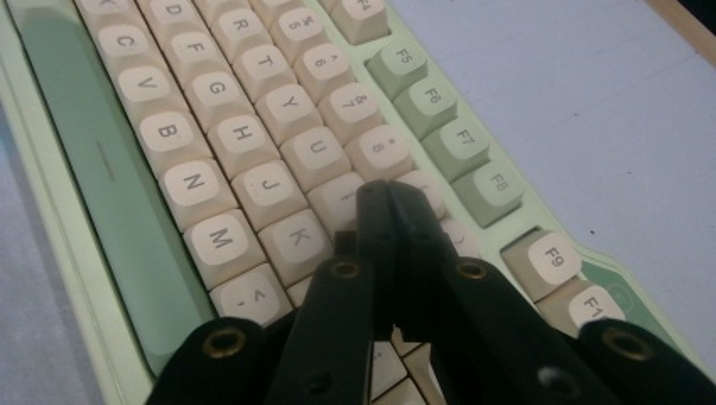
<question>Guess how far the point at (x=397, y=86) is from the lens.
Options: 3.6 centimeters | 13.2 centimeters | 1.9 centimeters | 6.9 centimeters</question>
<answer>13.2 centimeters</answer>
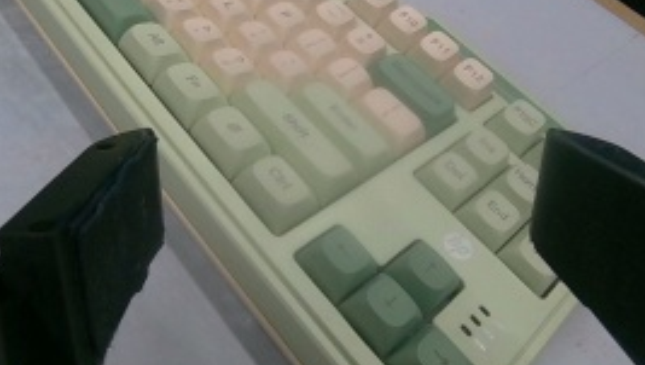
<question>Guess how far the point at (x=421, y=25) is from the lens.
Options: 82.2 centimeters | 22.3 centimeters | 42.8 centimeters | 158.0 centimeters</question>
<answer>22.3 centimeters</answer>
